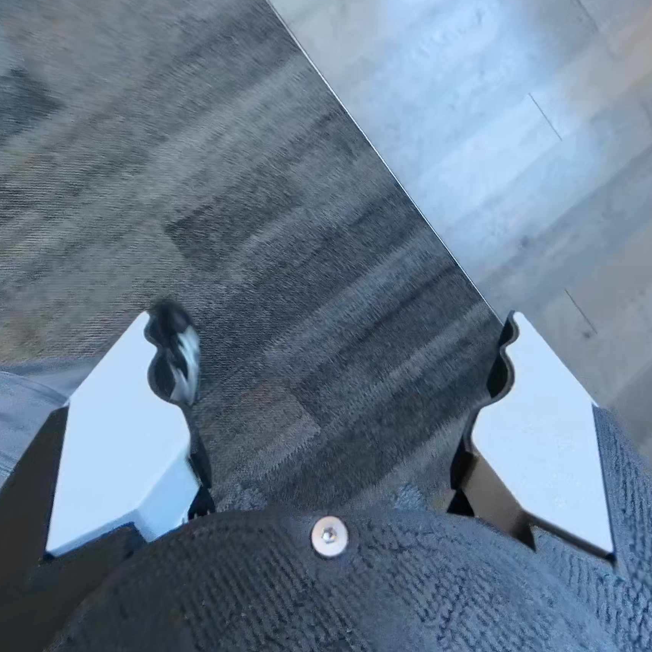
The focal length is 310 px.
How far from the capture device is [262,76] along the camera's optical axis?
783 millimetres

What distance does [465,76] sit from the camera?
820 mm

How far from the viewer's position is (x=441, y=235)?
0.819 m

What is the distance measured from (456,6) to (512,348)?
3.857 feet

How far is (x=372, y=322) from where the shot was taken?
80.8cm

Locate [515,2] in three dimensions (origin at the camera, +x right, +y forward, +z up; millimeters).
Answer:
(529, 829, 900)

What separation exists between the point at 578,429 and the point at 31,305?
3.319 feet

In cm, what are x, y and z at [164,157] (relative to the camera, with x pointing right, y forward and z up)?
(-39.6, 76.7, 41.8)

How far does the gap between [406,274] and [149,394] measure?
2.601 ft

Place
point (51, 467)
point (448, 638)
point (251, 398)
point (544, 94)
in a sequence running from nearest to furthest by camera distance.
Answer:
point (448, 638), point (51, 467), point (251, 398), point (544, 94)

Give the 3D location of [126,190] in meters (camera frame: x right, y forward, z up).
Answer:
(-0.485, 0.760, 0.333)

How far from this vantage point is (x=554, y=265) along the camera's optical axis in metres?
0.841

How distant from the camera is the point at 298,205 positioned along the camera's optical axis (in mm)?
792

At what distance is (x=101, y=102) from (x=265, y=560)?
3.474 ft

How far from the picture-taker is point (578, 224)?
0.845m

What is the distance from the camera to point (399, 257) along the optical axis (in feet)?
2.665

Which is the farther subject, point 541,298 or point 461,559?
point 541,298

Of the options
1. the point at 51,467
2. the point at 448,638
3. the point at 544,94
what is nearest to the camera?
the point at 448,638

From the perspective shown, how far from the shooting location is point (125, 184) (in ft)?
2.493

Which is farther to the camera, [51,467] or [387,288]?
[387,288]

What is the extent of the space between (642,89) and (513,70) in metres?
0.397

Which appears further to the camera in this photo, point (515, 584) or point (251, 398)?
point (251, 398)
